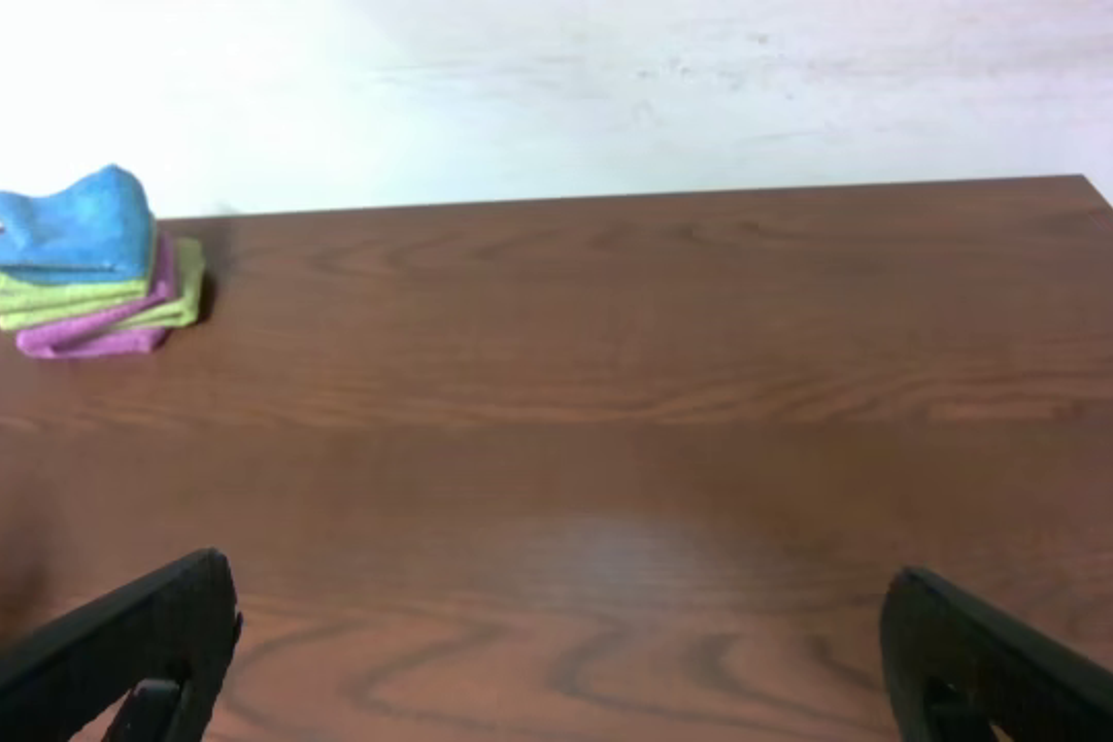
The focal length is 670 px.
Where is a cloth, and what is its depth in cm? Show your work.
Pixel: (69, 339)
Edge pixels: (53, 357), (176, 274)
Span in pixels = √((176 − 53)² + (357 − 274)²) = 148 px
Physical span ≈ 15.4 cm
Depth = focal length × physical span / span in pixels = 670 × 15.4 / 148 = 69.7 cm
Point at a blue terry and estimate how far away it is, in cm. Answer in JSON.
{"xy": [73, 238], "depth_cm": 64.7}
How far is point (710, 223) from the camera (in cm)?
76.0
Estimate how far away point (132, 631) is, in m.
0.074
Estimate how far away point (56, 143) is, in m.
0.844
